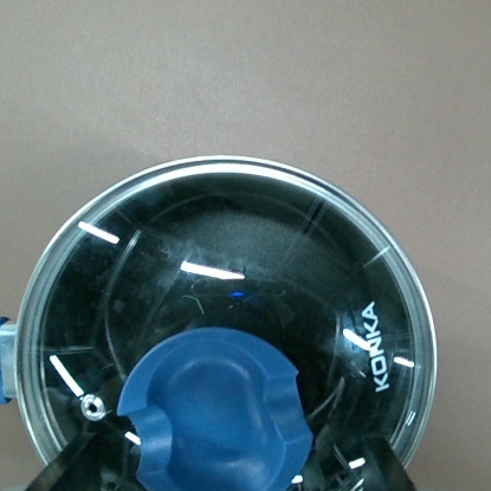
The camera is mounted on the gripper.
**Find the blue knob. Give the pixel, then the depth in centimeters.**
[217, 427], 15.0cm

